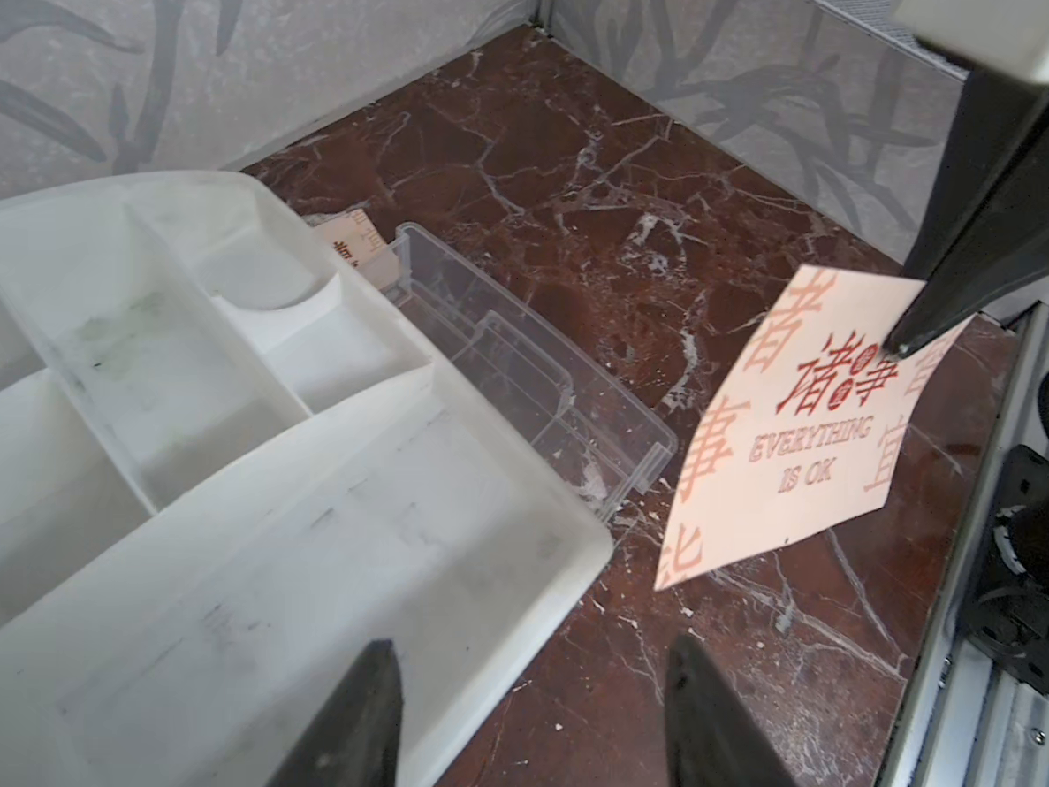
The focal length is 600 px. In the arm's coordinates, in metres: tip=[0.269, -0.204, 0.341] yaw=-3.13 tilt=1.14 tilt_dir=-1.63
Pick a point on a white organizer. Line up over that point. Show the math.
White organizer: pixel (26, 393)
Where the gripper would land: (453, 782)
Offset right in the picture ≈ -0.154 m
Offset up in the picture ≈ 0.085 m
Picture right, in the arm's axes = (cos(yaw), sin(yaw)) = (cos(-3.13), sin(-3.13)) = (-1.000, -0.012)
Picture up, in the arm's axes = (-sin(yaw), cos(yaw)) = (0.012, -1.000)
Move = offset right · picture right + offset up · picture up = -0.154 · (-1.000, -0.012) + 0.085 · (0.012, -1.000) = (0.155, -0.083) m
Goal = tip + move = (0.269, -0.204) + (0.155, -0.083) = (0.424, -0.287) m
Distance to move = √(0.155² + (-0.083)²) = 0.176 m
Lined up before the move (within 0.02 m)? 0.176 ≥ 0.02, so no
